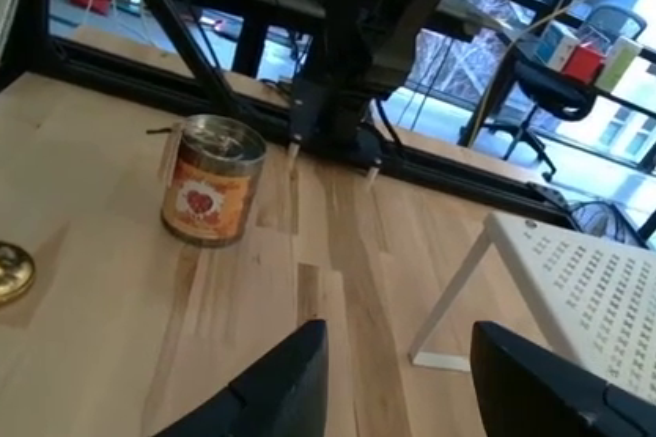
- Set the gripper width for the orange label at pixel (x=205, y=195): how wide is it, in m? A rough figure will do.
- I'd estimate 0.06 metres.
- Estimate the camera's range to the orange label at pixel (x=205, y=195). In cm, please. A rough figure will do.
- Roughly 42 centimetres.
